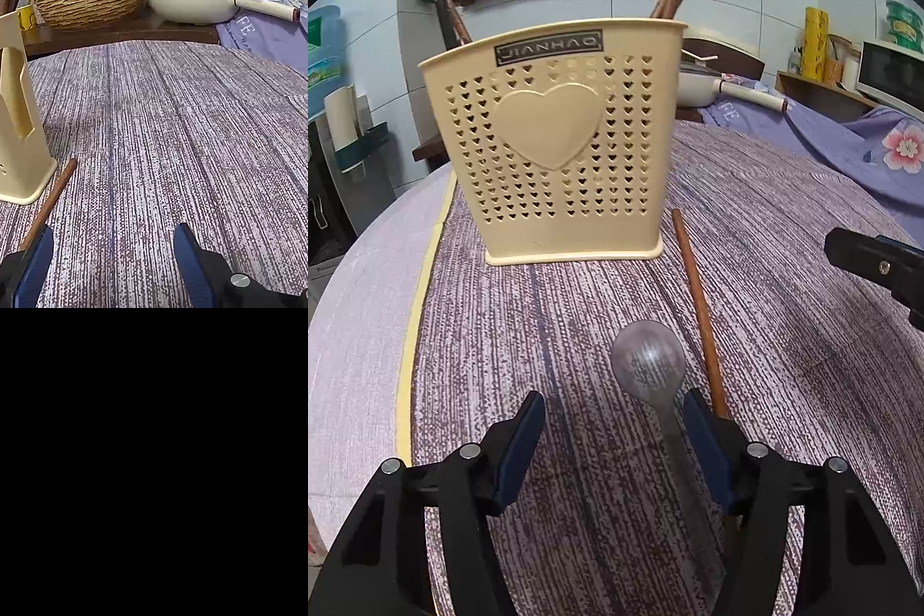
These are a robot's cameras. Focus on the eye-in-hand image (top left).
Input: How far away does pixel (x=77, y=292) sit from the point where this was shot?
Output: Depth: 6.1in.
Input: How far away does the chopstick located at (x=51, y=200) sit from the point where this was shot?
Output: Depth: 8.5in.
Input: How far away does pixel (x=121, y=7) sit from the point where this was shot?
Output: Depth: 28.4in.
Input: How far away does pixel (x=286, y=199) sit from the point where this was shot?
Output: Depth: 8.2in.
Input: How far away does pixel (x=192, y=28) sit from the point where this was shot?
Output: Depth: 26.7in.
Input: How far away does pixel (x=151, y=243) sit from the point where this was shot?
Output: Depth: 7.3in.
